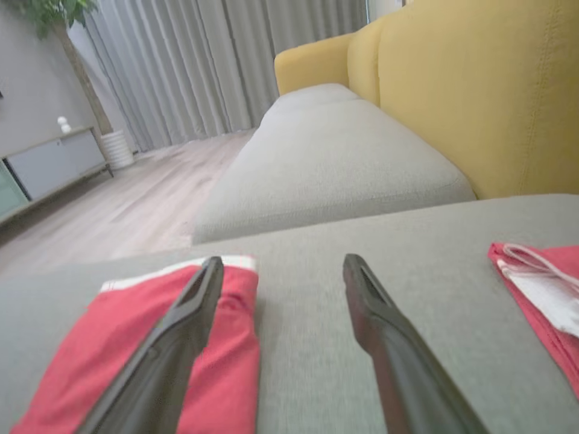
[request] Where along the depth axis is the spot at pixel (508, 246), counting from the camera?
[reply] 0.8 feet
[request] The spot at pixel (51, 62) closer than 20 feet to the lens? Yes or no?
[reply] Yes
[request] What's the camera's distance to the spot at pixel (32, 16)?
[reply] 8.4 feet
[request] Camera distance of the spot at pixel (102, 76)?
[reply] 11.3 feet
